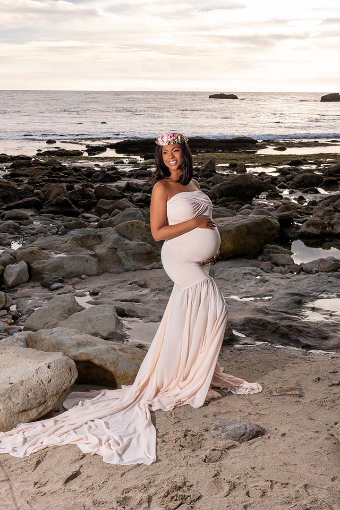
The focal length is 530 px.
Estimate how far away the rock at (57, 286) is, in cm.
843.8
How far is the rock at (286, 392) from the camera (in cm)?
487.9
